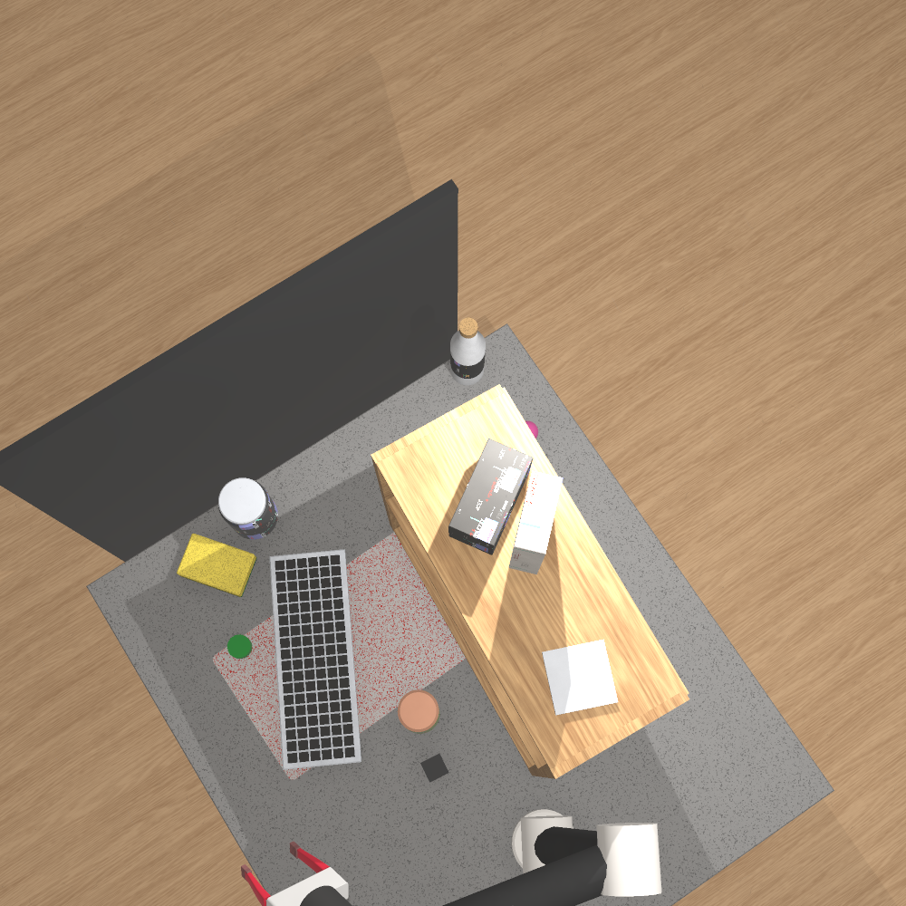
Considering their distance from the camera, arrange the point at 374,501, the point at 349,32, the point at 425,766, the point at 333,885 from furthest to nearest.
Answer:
the point at 349,32 > the point at 374,501 > the point at 425,766 > the point at 333,885

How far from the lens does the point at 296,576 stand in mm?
2186

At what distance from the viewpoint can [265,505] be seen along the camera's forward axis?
2105mm

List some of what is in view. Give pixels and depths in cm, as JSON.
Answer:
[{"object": "sponge", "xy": [216, 564], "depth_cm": 217.4}, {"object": "box", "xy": [490, 496], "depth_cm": 162.9}]

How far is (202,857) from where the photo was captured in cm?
277.1

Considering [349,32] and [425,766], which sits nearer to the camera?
[425,766]

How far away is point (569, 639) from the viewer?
1662 mm

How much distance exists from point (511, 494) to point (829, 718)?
152.6 cm

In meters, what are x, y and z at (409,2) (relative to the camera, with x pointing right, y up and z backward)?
(-0.110, 1.152, -3.266)

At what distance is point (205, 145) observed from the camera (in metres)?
3.172

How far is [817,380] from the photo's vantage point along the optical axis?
302.5 cm

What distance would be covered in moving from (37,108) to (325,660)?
1800 millimetres

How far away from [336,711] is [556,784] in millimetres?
385

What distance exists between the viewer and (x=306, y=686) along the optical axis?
2140 mm

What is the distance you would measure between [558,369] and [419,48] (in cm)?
91.4

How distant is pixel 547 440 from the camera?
225.7 centimetres

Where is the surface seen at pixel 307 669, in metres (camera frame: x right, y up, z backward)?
(-0.245, -0.364, -2.149)
